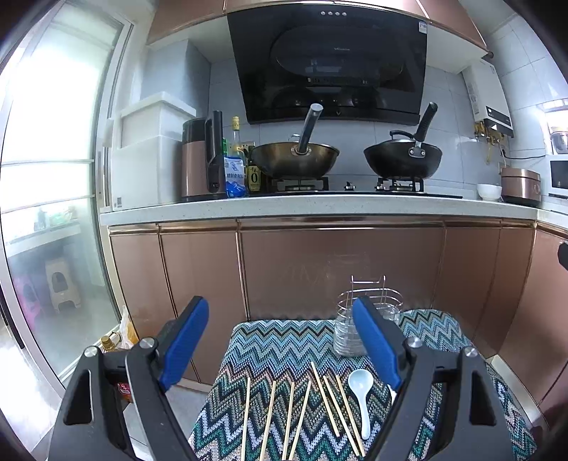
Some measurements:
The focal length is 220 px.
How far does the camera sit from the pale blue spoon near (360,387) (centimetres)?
about 32.0 centimetres
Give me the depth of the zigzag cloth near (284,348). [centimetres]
about 47.2 centimetres
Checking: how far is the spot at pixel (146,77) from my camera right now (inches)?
about 27.8 inches
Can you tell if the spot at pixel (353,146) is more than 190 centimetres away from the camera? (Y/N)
N
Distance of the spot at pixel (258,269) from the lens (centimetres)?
about 57.5 centimetres
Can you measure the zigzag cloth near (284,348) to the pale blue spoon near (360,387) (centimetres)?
about 20.9 centimetres
